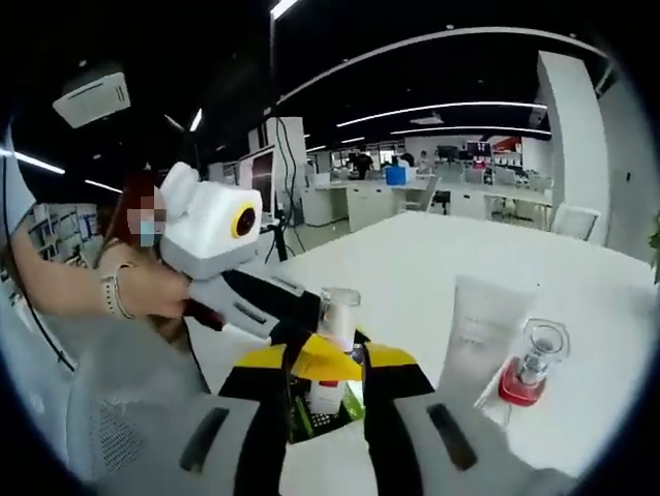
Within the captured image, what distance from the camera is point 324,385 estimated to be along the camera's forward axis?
14.8 centimetres

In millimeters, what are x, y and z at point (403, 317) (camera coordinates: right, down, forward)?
(133, 125, 364)

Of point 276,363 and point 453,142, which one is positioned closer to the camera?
point 276,363

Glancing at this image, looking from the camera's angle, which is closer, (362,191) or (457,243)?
(457,243)

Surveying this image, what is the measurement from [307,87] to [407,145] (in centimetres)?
300.1

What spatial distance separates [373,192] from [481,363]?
2.827 meters

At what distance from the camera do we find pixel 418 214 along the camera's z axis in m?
1.084

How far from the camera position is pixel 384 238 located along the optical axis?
2.573ft

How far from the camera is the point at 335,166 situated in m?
5.300

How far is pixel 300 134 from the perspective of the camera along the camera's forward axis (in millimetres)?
4168

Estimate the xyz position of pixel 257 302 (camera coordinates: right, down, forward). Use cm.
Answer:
(-6.2, 4.7, 17.5)

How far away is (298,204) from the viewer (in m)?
3.943

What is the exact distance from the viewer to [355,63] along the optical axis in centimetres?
232.6

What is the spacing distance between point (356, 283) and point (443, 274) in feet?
0.713

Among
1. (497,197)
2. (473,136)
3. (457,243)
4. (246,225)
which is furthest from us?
(473,136)

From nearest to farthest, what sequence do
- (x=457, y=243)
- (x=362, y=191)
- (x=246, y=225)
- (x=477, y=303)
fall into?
(x=477, y=303) < (x=246, y=225) < (x=457, y=243) < (x=362, y=191)

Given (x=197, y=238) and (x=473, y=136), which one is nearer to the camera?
(x=197, y=238)

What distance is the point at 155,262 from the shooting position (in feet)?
0.444

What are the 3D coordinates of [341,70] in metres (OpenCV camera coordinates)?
(0.197, -2.778, 2.591)

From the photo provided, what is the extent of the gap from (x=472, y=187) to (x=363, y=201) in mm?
1502

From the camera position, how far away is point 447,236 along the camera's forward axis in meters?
0.728

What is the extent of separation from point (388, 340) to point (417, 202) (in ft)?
8.227

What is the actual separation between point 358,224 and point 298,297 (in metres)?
3.023
